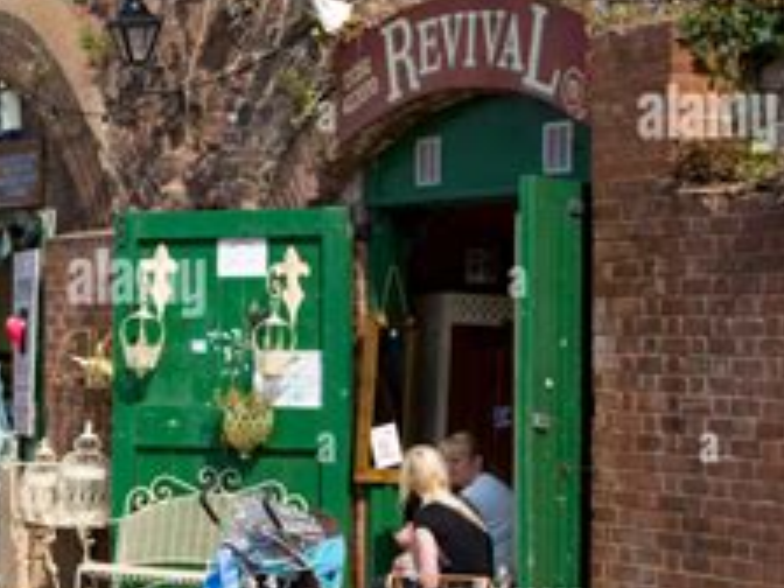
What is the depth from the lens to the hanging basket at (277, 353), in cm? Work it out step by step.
Edges: (275, 318), (275, 381)
Real size across the view ≈ 36.6 cm
Size in pixels = 381 - 318 = 63 px
Focal length ≈ 2210 px
Depth = focal length · real size / size in pixels = 2210 · 36.6 / 63 = 1283.9 cm
